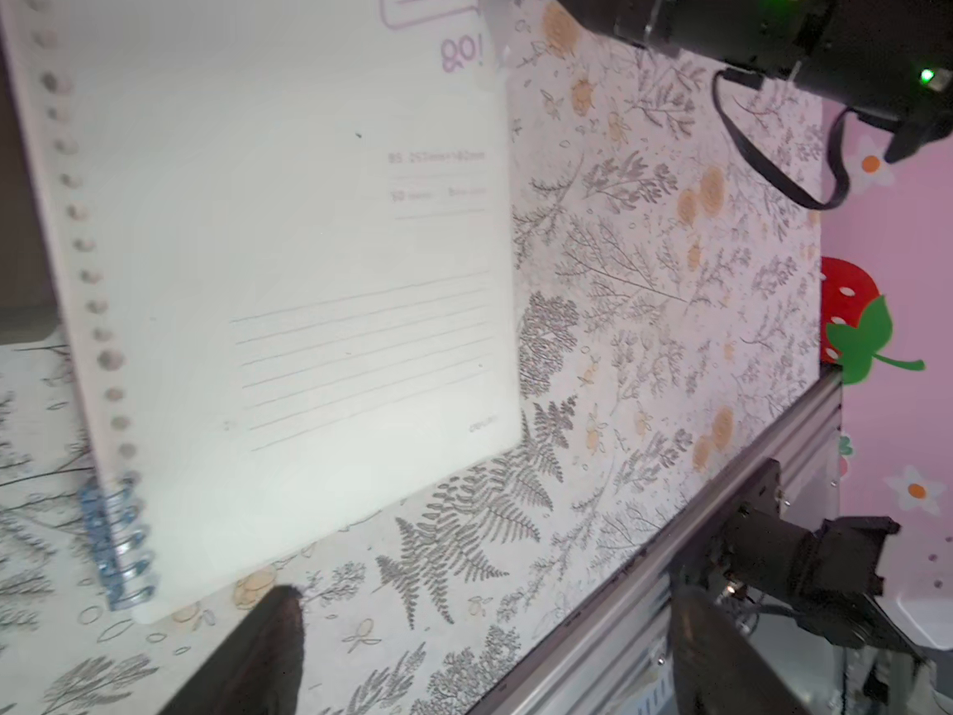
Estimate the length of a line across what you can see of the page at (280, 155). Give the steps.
Physical span ≈ 19.8 cm
Edges: (42, 206), (504, 108)
Apparent span = √((504 − 42)² + (206 − 108)²) = 472 px
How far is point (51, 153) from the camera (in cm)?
17.3
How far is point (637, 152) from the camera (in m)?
0.378
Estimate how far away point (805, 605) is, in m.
0.459
